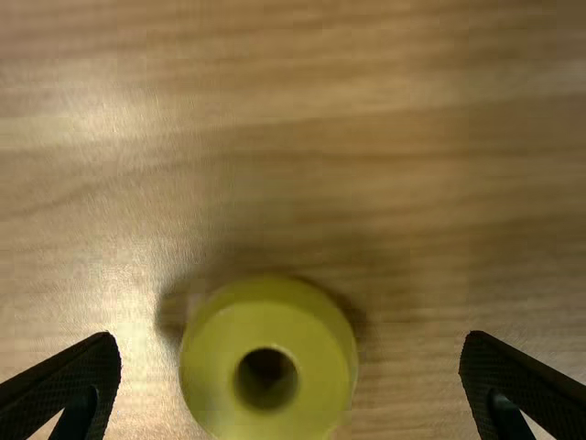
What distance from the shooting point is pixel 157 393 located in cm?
11.2

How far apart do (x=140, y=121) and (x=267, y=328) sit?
0.070 m

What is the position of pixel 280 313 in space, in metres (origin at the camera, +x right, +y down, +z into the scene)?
(-0.002, 0.023, 0.087)

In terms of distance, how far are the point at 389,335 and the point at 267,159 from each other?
6.4cm

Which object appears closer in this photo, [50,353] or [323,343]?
[323,343]

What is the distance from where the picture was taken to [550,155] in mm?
100

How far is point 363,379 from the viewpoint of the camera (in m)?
0.109

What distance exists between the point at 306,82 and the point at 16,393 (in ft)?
0.318

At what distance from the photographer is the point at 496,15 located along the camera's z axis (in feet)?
0.320

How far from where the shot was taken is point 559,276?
0.103 meters

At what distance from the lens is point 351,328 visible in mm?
107

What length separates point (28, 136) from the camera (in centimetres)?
10.6

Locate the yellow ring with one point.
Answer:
[302,390]

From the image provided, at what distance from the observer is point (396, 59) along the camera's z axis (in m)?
0.100

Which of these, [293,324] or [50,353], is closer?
[293,324]

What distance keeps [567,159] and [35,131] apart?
0.157m

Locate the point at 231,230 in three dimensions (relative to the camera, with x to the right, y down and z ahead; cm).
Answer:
(-1.7, 0.3, 10.6)
